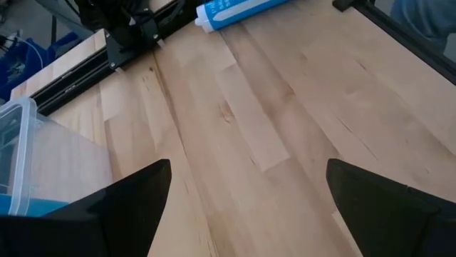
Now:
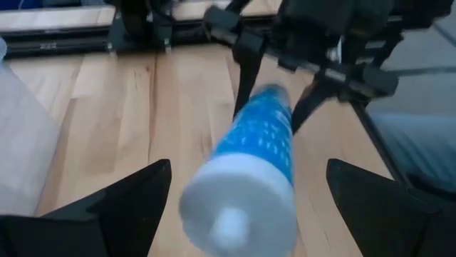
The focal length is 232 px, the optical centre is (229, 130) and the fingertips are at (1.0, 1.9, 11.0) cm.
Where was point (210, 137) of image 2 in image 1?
[227, 105]
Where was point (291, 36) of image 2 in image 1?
out of view
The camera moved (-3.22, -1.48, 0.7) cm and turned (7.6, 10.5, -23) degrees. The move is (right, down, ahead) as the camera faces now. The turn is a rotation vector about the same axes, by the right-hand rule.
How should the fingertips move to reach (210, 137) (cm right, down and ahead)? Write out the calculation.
Same point in image 1: (227, 105)
Lens distortion: small
Without the rotation = (227, 105) rotated by (-7.6, -10.5, 23) degrees = (189, 128)
Disparity in x = 189 - 210 = -21 px
Pixels from centre = 189 - 229 = -40 px
Depth = (focal length * move right - pixels from centre * move ahead) / disparity = (232 * (-3.22) - (-40) * 0.7) / (-21) = (-747.04 - (-28)) / (-21) = -719.04 / (-21) = 34.2 cm
Right of the camera = (x - centre x) * depth / focal length = (210 - 229) * 34.2 / 232 = -2.8 cm
Down from the camera = (y - centre y) * depth / focal length = (137 - 130) * 34.2 / 232 = 1.0 cm
Offset = (right, down, depth) - fingertips = (-2.8, 1.0, 34.2) - (1.0, 1.9, 11.0) = (-3.8, -0.9, 23.2) cm
Between the fingers? no
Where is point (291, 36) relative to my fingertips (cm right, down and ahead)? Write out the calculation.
Same point in image 1: out of view, so can't triangulate
Depth by eye ≈ 20.5 cm
Right of the camera = (x - centre x) * depth / focal length = (291 - 229) * 20.5 / 232 = 5.5 cm
Down from the camera = (y - centre y) * depth / focal length = (36 - 130) * 20.5 / 232 = -8.3 cm
Offset = (right, down, depth) - fingertips = (5.5, -8.3, 20.5) - (1.0, 1.9, 11.0) = (4.5, -10.2, 9.5) cm
Between the fingers? no
